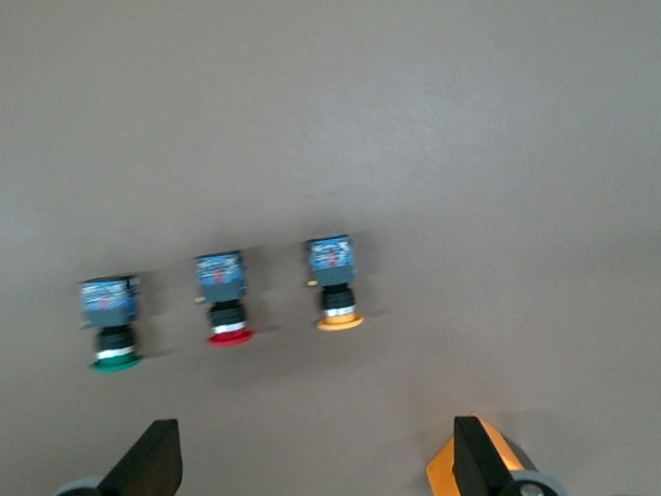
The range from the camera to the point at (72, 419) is 43.4 cm.
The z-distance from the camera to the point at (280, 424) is 43.4 cm.
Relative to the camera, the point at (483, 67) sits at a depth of 39.5 cm.
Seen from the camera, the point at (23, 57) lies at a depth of 39.6 cm.
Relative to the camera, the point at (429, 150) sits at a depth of 40.4 cm.
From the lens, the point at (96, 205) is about 41.1 cm away.
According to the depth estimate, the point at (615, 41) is 39.2 cm from the camera.
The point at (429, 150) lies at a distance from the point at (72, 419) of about 40.8 cm.
